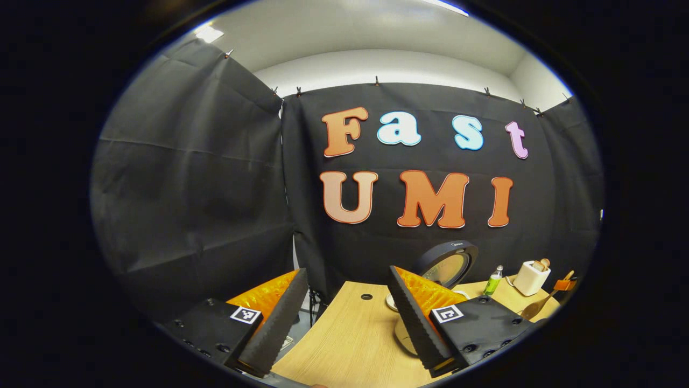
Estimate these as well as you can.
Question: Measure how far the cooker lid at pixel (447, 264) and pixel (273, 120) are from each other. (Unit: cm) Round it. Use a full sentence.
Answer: Measured point to point, the cooker lid at pixel (447, 264) and pixel (273, 120) are 123 cm apart.

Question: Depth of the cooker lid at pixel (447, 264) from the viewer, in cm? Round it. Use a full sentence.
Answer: From the lens, the cooker lid at pixel (447, 264) is about 39 cm away.

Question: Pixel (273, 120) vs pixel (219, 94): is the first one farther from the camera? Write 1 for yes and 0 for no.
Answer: 1

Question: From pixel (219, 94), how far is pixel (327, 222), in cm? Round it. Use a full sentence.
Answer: Going straight from pixel (219, 94) to pixel (327, 222) covers 102 cm.

